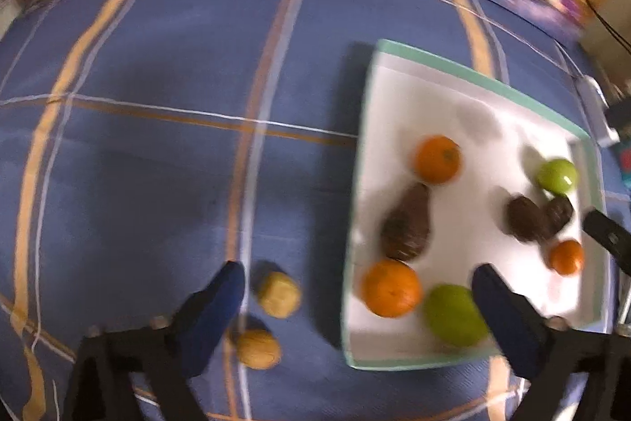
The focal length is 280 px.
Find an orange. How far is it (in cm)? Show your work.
Pixel: (390, 287)
Opposite edges: (370, 310), (412, 268)
Size in the image = √((412 - 370)² + (310 - 268)²) = 59 px
Real size ≈ 3.3 cm
Depth = focal length × real size / size in the image = 280 × 3.3 / 59 = 15.7 cm
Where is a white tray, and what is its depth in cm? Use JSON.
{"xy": [419, 94], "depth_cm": 22.1}
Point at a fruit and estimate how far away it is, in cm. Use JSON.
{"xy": [452, 315], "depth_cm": 14.8}
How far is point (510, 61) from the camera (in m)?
0.28
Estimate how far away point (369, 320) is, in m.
0.16
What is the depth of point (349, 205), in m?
0.18
